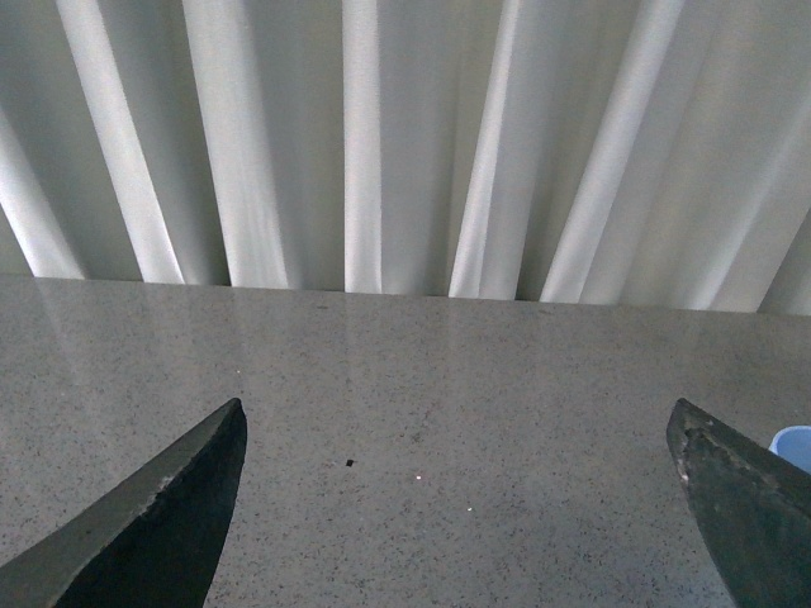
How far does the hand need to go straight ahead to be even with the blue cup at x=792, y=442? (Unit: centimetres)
15.9

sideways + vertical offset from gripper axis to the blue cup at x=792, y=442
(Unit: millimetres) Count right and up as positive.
(241, -165)

